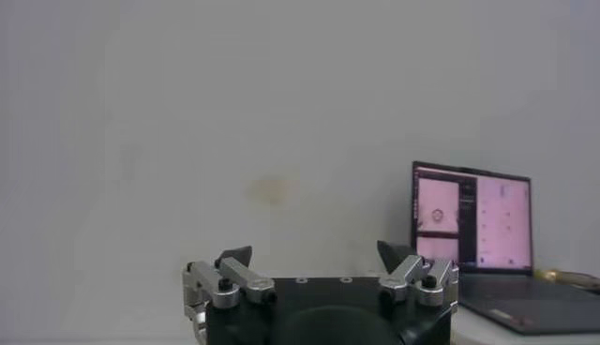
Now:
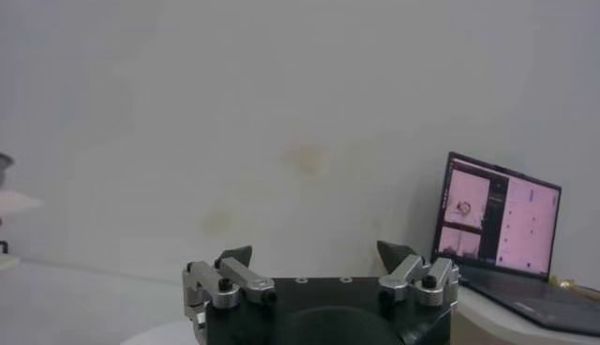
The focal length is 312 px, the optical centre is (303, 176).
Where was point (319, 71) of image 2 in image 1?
[271, 100]
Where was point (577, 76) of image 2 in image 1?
[527, 68]
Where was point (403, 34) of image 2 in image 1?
[351, 52]
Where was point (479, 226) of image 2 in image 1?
[455, 230]
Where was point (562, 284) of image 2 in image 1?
[547, 275]
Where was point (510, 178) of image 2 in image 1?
[478, 178]
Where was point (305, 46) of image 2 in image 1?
[254, 78]
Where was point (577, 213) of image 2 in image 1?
[551, 200]
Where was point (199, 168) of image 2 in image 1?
[162, 215]
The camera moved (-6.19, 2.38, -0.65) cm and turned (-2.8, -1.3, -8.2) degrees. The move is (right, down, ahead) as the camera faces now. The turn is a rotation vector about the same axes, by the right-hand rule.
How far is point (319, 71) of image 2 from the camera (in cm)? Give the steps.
Same point in image 1: (271, 100)
Lens distortion: small
With the camera's turn undone = (271, 100) rotated by (2.8, 1.3, 8.2) degrees = (290, 80)
Disparity in x = 290 - 319 = -29 px
Pixels from centre = 290 - 303 = -13 px
Depth = (focal length * move right - pixels from centre * move ahead) / disparity = (312 * (-6.19) - (-13) * (-0.65)) / (-29) = (-1931.28 - 8.45) / (-29) = -1939.73 / (-29) = 66.9 cm
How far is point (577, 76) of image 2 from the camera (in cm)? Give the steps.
Same point in image 1: (527, 68)
Lens distortion: small
With the camera's turn undone = (527, 68) rotated by (2.8, 1.3, 8.2) degrees = (556, 84)
Disparity in x = 556 - 577 = -21 px
Pixels from centre = 556 - 303 = 253 px
Depth = (focal length * move right - pixels from centre * move ahead) / disparity = (312 * (-6.19) - 253 * (-0.65)) / (-21) = (-1931.28 - (-164.45)) / (-21) = -1766.83 / (-21) = 84.1 cm
